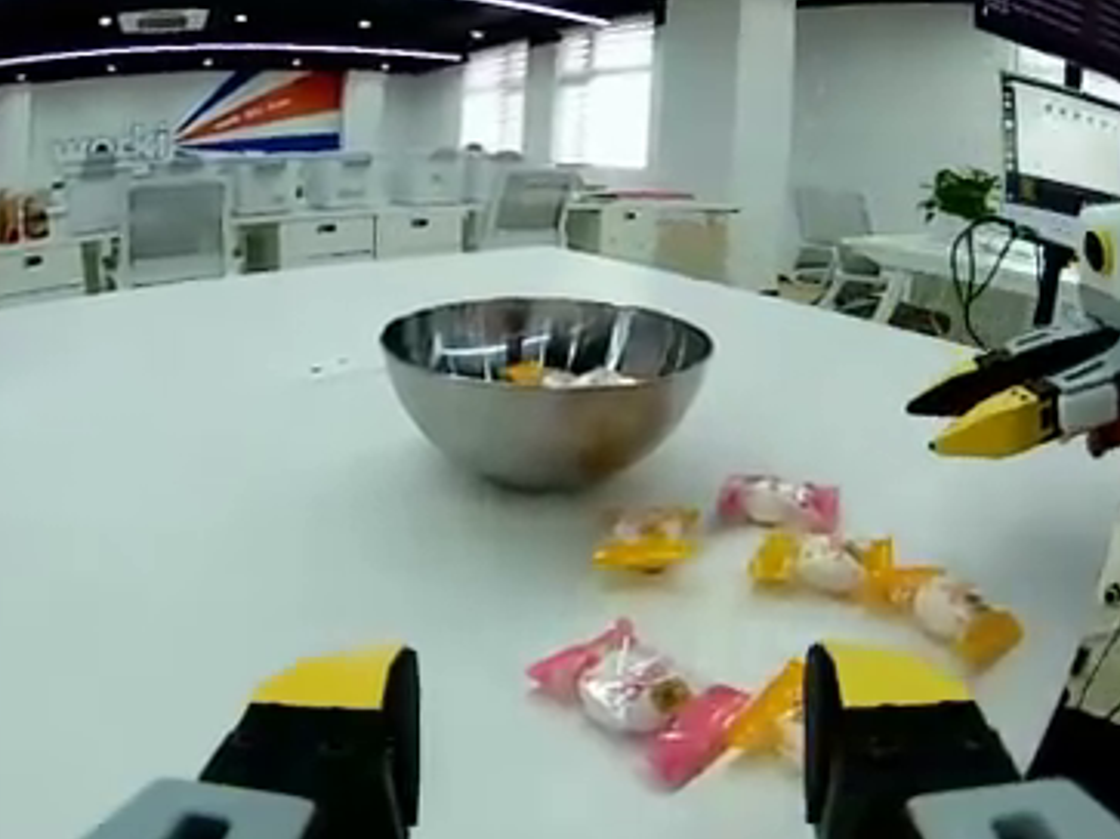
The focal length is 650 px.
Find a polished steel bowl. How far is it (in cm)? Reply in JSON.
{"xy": [452, 353], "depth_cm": 41.9}
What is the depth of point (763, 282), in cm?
469.4
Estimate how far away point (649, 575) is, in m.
0.30
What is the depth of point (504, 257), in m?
1.26
